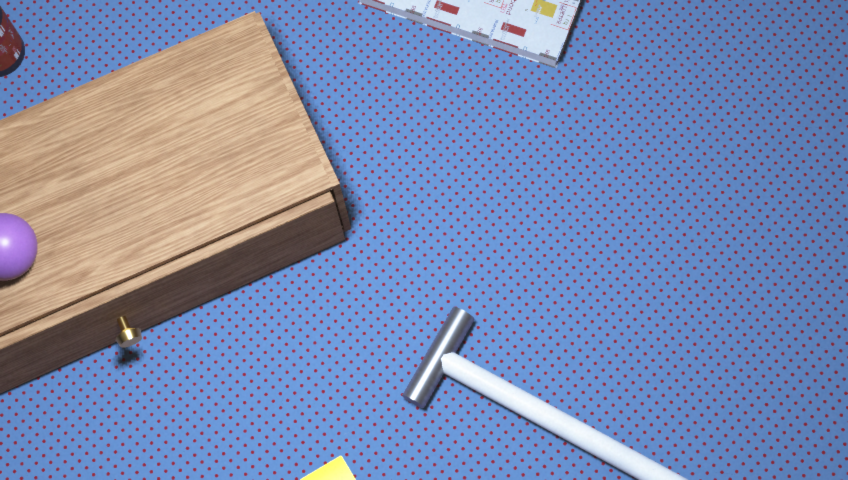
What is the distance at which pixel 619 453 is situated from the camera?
5.562ft

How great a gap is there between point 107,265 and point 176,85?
20.2 centimetres

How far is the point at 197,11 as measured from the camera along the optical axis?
1.89 m

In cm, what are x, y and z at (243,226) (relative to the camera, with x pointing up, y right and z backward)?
(1.4, -18.2, -164.9)

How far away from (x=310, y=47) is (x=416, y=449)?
477mm

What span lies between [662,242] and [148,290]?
555 mm

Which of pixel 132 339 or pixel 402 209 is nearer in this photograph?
pixel 132 339

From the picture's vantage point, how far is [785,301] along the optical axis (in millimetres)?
1762

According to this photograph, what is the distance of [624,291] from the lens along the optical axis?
1772mm

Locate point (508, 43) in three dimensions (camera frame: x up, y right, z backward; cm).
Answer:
(22.0, 9.5, -183.7)

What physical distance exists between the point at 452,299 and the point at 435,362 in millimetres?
82

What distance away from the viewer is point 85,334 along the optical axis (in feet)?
5.58

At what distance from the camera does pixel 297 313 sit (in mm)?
1777

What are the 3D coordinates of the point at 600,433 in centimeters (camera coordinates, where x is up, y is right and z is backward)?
(-20.1, 18.4, -170.7)

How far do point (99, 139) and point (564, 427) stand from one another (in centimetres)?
56.4

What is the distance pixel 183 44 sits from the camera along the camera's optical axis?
1.71 meters

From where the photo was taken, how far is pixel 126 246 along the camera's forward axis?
64.77 inches

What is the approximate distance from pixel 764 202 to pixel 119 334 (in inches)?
27.88

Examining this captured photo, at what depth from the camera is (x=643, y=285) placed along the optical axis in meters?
1.77

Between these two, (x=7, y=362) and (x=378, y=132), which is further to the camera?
(x=378, y=132)
